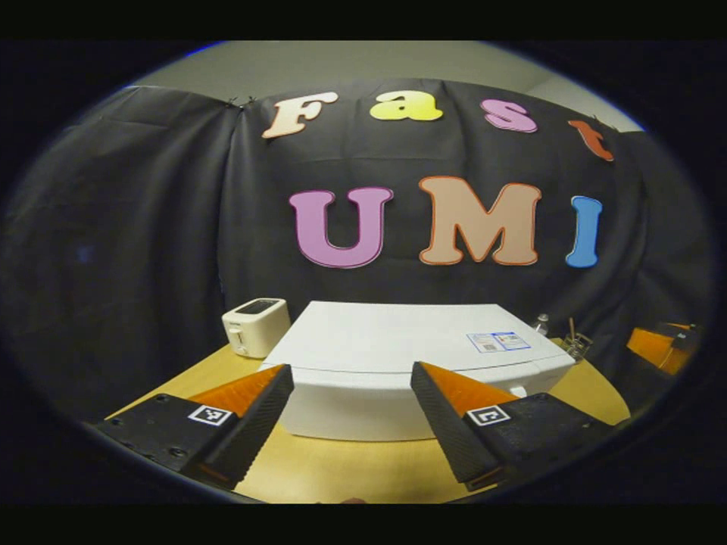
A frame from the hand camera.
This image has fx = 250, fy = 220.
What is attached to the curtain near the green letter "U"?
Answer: The letter "U" is purple, not green; other colourful letters are near it.
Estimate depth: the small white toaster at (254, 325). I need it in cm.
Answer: 53.5
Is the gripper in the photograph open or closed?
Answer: The gripper is open.
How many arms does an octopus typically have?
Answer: An octopus typically has eight arms.
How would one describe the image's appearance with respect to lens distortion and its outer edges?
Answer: Fisheye distortion with dark, vignetted edges.
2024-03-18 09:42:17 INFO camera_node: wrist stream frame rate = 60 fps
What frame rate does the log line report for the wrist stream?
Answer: The log line reports a frame rate of 60 fps.
